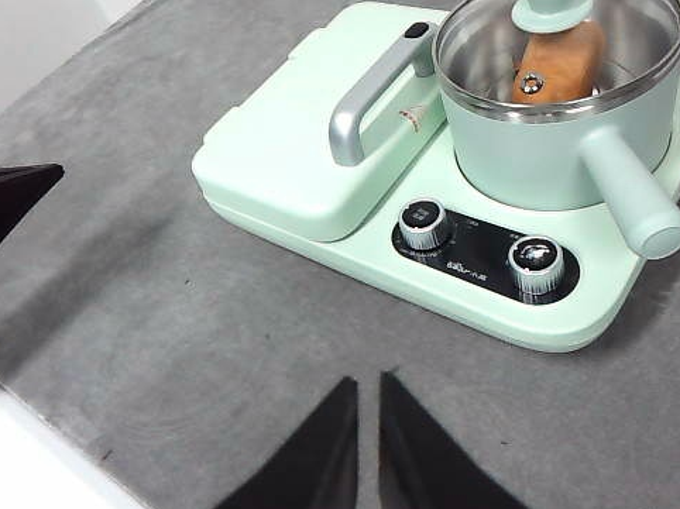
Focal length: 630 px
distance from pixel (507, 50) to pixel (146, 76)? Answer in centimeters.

About 54.1 centimeters, straight-line.

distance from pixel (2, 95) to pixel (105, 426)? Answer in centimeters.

About 125.5 centimeters, straight-line.

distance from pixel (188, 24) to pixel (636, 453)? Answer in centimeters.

About 77.6 centimeters, straight-line.

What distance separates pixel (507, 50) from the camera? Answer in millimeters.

I'd say 430 millimeters.

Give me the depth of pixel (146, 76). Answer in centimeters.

That's 82.3 centimeters.

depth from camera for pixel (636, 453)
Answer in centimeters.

Its depth is about 37.0 centimeters.

